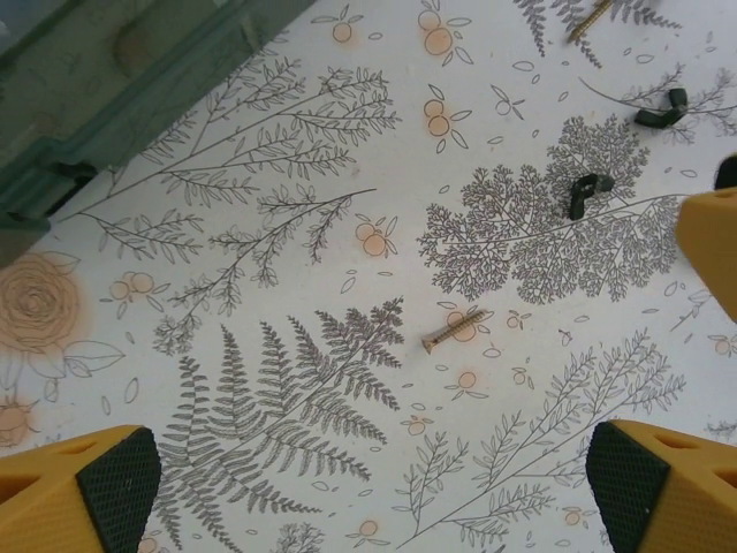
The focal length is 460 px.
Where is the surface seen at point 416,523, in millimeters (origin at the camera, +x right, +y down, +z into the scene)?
(27, 124, 226)

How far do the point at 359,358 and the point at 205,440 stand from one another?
0.268 ft

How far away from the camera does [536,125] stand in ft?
0.692

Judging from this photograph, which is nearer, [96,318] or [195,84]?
[195,84]

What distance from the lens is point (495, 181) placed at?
0.695 feet

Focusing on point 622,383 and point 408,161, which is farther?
point 622,383

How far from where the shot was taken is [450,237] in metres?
0.213

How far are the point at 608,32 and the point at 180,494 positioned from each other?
296 millimetres

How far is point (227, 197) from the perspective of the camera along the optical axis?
0.659 feet

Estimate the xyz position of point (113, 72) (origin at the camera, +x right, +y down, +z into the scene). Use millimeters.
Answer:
(-106, -86, 189)

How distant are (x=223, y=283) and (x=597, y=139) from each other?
18.7 centimetres

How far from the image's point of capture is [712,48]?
0.215 m

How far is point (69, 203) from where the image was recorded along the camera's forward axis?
0.195 meters

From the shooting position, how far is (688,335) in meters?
0.230

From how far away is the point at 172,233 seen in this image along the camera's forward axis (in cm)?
20.0

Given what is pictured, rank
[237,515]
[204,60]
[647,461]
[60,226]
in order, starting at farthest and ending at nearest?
[237,515], [60,226], [204,60], [647,461]

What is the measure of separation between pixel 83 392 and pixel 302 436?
0.101 m

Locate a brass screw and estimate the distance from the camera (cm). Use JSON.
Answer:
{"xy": [455, 327], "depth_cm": 21.5}
